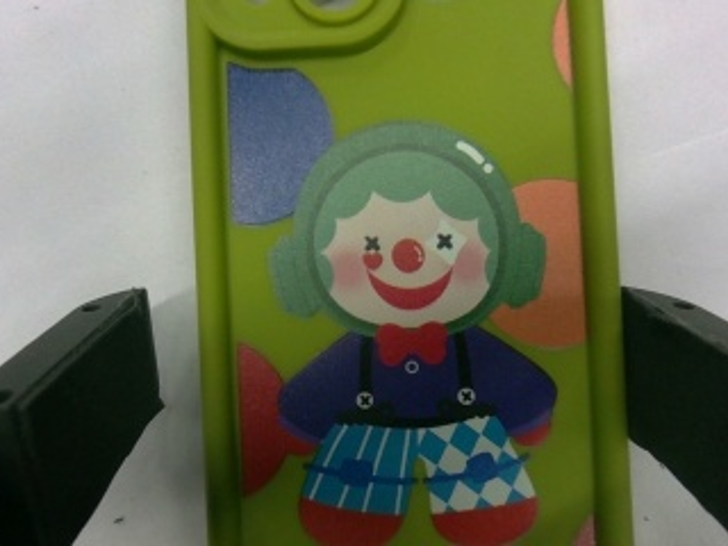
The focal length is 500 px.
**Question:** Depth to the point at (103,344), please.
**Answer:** It's about 69mm away.

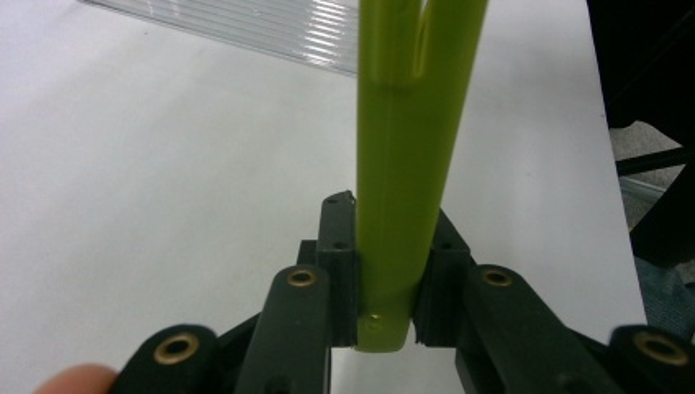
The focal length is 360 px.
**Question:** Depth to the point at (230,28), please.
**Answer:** It's about 262mm away.

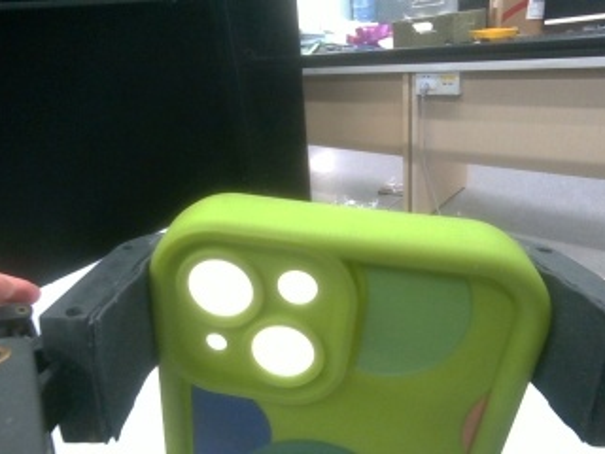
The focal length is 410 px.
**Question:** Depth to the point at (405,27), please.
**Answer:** It's about 1665mm away.

